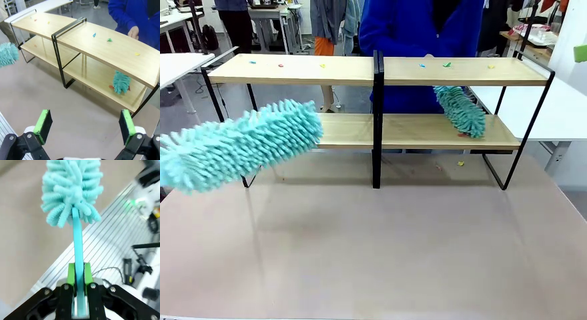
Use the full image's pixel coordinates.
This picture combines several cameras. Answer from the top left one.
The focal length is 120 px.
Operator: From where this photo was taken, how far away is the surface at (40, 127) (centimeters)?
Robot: about 10.4 centimeters
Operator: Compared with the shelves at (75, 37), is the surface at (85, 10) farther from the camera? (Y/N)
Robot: Y
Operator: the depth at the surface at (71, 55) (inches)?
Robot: about 26.2 inches
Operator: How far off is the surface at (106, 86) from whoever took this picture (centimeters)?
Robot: about 52.7 centimeters
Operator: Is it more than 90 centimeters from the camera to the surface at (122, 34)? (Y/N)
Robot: N
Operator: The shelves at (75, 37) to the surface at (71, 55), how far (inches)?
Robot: about 8.5 inches
